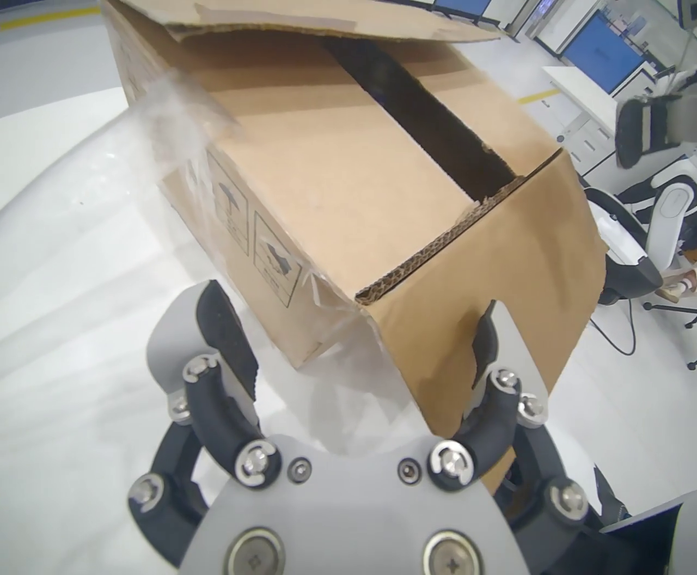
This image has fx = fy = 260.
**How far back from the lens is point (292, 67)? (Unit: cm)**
13.8

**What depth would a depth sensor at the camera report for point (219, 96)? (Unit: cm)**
11.3

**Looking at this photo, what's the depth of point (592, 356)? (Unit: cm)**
137.4

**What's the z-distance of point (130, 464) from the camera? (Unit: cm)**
16.8

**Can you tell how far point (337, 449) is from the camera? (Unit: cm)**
21.5

